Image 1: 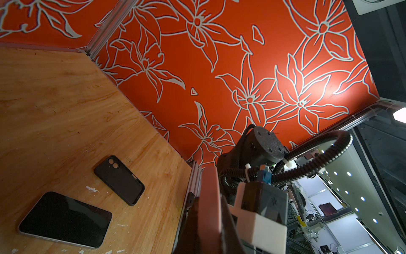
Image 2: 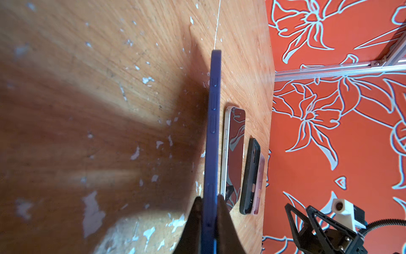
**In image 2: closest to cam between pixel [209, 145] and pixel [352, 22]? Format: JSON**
{"estimate": "pixel [209, 145]"}

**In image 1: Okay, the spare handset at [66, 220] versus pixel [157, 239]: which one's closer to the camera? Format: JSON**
{"estimate": "spare handset at [66, 220]"}

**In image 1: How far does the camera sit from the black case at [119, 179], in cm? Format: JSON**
{"estimate_cm": 43.3}

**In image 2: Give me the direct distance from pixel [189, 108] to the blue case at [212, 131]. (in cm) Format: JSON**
{"estimate_cm": 4.9}

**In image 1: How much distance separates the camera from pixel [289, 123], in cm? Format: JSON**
{"estimate_cm": 74.1}

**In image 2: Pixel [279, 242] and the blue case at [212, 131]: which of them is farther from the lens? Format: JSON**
{"estimate": "pixel [279, 242]"}

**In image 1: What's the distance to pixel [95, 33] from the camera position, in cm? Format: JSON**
{"estimate_cm": 62.2}

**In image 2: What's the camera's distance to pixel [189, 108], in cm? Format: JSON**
{"estimate_cm": 13.2}

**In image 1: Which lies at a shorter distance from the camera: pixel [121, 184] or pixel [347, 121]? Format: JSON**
{"estimate": "pixel [121, 184]"}

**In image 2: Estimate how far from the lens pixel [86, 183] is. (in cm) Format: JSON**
{"estimate_cm": 6.7}

